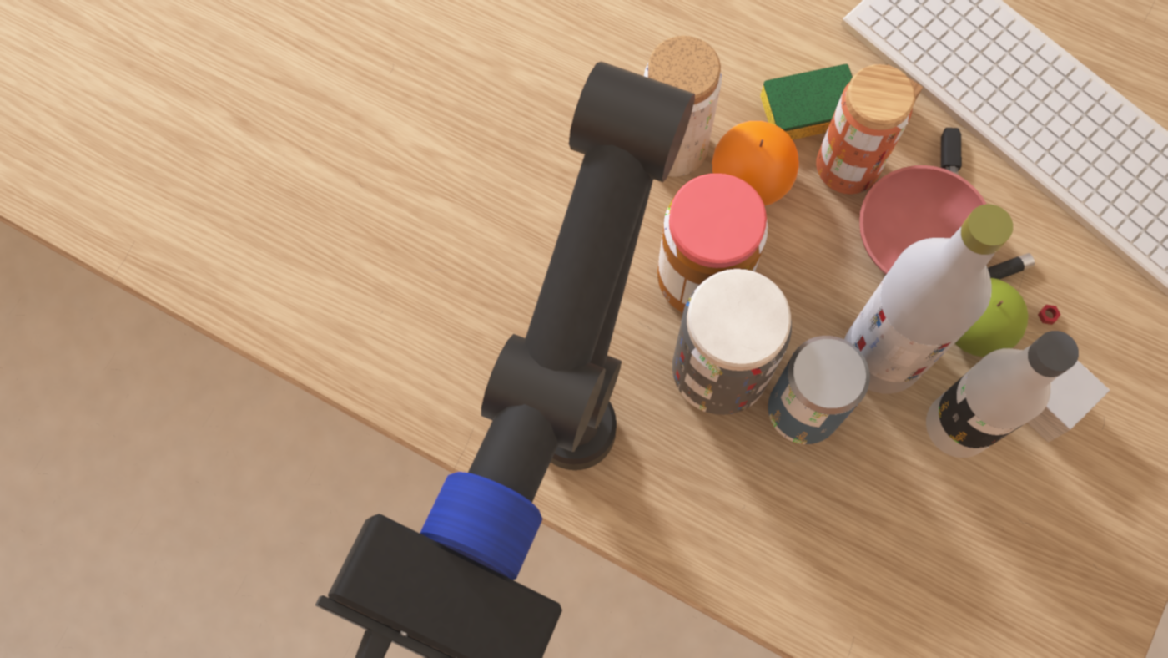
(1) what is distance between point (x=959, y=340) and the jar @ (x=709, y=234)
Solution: approx. 0.259m
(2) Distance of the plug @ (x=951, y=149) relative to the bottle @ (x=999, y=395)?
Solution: approx. 0.316m
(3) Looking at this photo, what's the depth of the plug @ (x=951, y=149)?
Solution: approx. 1.102m
